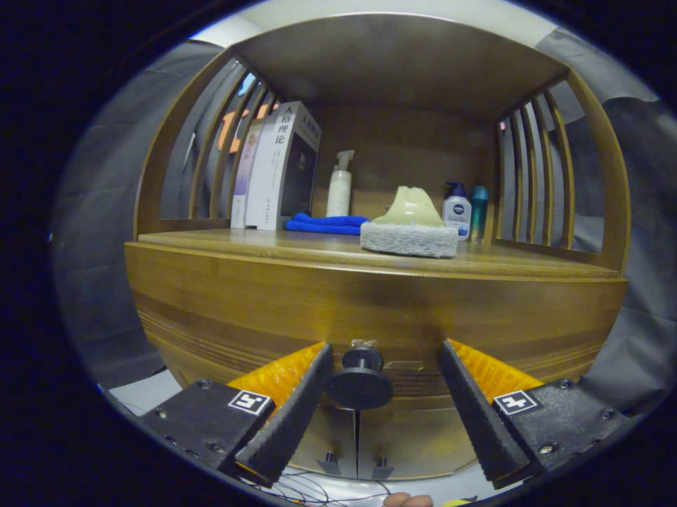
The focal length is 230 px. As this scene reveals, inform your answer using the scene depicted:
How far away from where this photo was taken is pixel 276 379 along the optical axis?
9.5 cm

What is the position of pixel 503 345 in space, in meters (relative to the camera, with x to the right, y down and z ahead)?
(0.116, 0.079, 0.119)

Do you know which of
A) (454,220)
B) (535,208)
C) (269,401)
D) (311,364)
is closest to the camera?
(269,401)

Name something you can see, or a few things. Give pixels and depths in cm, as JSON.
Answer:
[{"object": "countertop stand upright books", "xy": [276, 165], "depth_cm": 33.5}, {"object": "white spray bottle", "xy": [339, 185], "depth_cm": 43.6}, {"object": "blue cloth", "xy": [322, 224], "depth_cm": 35.1}, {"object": "grey sponge block", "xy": [410, 238], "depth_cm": 14.9}, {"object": "black round knob", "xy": [360, 380], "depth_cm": 10.0}]

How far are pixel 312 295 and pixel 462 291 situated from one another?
0.303 ft

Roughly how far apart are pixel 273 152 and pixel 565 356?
0.50 m

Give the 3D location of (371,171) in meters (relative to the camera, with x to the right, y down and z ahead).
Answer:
(0.066, -0.207, 0.465)

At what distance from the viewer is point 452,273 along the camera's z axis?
124mm

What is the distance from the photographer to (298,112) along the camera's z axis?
32.1cm

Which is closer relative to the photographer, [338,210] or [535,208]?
[535,208]

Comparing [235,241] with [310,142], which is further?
[310,142]

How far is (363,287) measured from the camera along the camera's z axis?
0.429 ft

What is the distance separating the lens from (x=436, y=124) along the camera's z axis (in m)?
0.42

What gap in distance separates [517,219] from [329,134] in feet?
1.51

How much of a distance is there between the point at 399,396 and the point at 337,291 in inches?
4.25

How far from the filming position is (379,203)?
47.2 cm

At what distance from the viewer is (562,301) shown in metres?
0.11

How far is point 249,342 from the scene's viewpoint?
0.15 metres
